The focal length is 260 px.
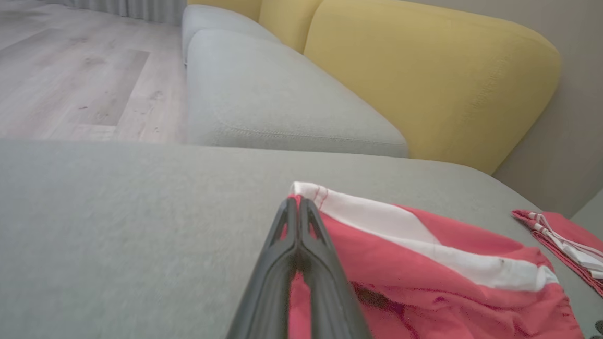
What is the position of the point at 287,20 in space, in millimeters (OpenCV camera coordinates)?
(-91, -982, 1726)

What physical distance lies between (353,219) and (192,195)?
0.580ft

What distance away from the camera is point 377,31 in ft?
3.102

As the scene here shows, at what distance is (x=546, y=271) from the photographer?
0.216 metres

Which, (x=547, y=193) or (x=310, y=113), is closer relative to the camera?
(x=310, y=113)

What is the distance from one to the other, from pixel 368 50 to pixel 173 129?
2.760 ft

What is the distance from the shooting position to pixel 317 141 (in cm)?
57.9

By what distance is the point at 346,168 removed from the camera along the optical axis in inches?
15.26

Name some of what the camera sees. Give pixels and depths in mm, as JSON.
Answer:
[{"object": "yellow backrest", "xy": [432, 65], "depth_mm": 723}]

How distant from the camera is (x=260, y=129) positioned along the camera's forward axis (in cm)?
52.7

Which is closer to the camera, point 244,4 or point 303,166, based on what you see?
point 303,166

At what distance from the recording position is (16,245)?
16.1cm

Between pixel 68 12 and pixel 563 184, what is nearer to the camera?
pixel 563 184

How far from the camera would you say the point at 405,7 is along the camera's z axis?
0.876 meters

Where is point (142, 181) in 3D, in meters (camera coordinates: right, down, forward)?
(-0.159, 0.012, 0.249)

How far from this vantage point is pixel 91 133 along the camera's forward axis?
90.6 centimetres

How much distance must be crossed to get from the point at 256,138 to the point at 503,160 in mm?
757

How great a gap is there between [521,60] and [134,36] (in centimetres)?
262.6
